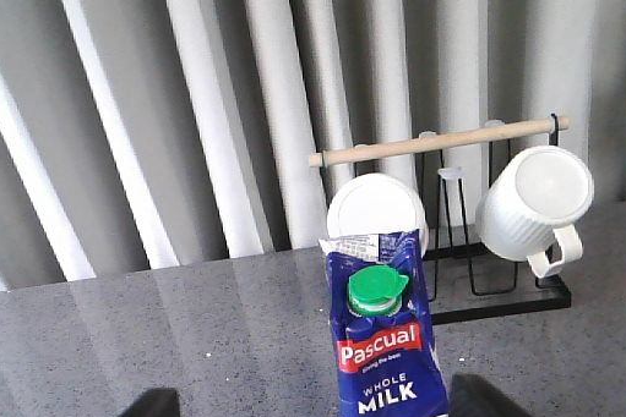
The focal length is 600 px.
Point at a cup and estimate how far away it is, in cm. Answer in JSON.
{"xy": [529, 210], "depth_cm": 51.5}
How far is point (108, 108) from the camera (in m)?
0.681
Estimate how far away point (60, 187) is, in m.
0.727
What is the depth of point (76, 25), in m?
0.638
